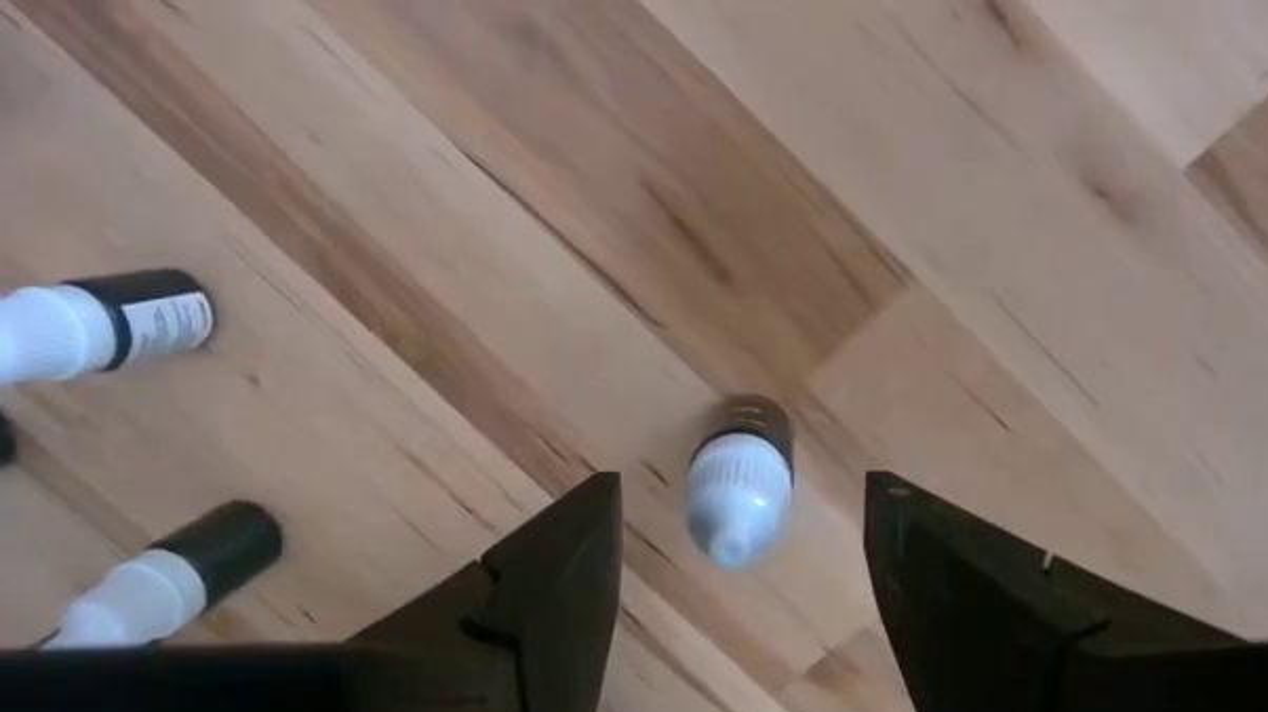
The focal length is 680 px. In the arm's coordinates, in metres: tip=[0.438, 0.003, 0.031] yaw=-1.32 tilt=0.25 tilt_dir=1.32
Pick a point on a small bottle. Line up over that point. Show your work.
Small bottle: at (87, 325)
Spot straight below the gripper: (751, 497)
Error right in the picture ≈ -0.124 m
Error up in the picture ≈ 0.024 m
Picture right, in the arm's axes = (cos(yaw), sin(yaw)) = (cos(-1.32), sin(-1.32)) = (0.248, -0.969)
Picture up, in the arm's axes = (-sin(yaw), cos(yaw)) = (0.969, 0.248)
Move = error right × picture right + error up × picture up = -0.124 × (0.248, -0.969) + 0.024 × (0.969, 0.248) = (-0.007, 0.126) m
Target = tip + move = (0.438, 0.003) + (-0.007, 0.126) = (0.431, 0.129) m
Length of the move = √((-0.007)² + 0.126²) = 0.126 m
Already lined up (within 0.02 m)? 0.126 ≥ 0.02, so no
